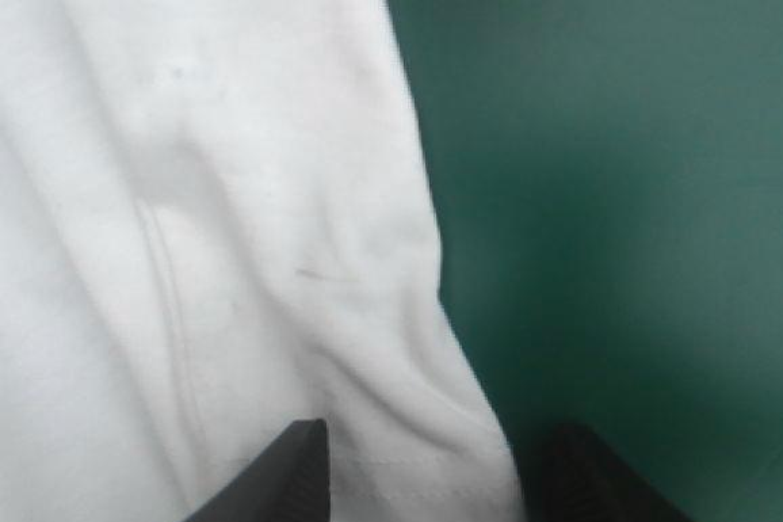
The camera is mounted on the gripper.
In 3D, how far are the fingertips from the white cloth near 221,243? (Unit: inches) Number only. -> 2.2
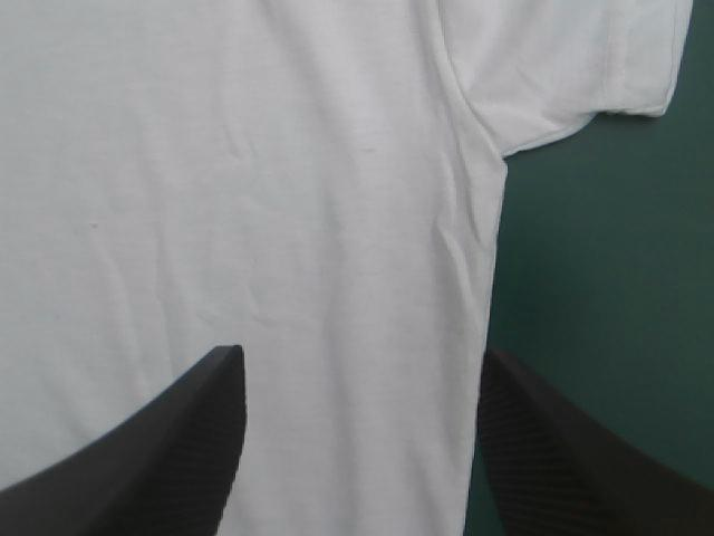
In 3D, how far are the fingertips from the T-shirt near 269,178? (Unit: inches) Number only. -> 6.1
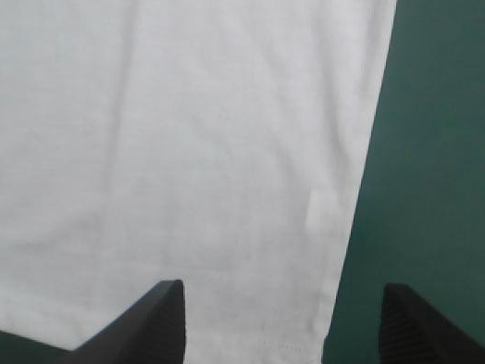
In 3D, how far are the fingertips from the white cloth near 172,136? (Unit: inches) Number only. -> 5.5
